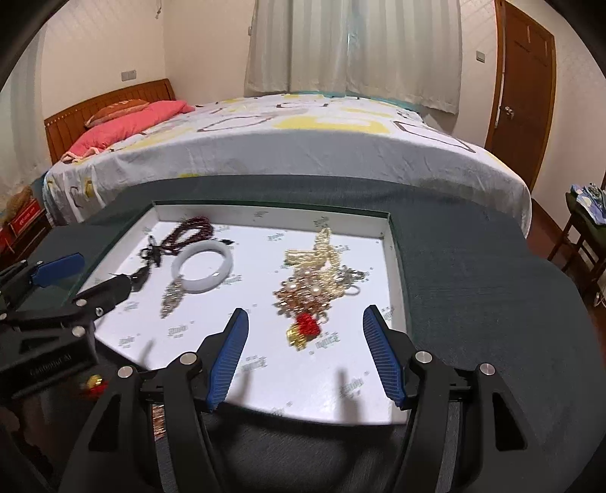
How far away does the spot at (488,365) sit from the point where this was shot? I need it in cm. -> 6.0 cm, roughly.
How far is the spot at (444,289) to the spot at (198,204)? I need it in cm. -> Looks like 31.0 cm.
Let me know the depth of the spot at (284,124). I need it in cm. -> 46.7 cm.
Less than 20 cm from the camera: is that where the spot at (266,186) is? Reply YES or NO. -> NO.
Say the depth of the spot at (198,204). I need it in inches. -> Approximately 10.9 in.
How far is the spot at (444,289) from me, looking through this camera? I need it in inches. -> Around 8.2 in.
